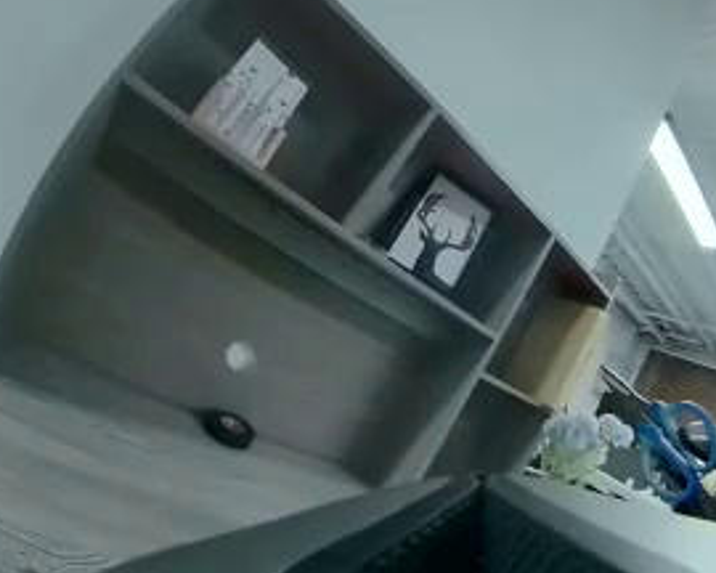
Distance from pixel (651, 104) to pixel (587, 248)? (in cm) It's about 51.1cm.
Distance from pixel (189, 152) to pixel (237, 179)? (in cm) It's about 7.2cm.
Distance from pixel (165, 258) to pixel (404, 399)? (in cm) It's about 46.1cm.
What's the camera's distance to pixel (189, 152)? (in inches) 20.7in, roughly.
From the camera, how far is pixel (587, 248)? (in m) The depth is 0.862m.
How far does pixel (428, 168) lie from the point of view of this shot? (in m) Roughly 0.673m.
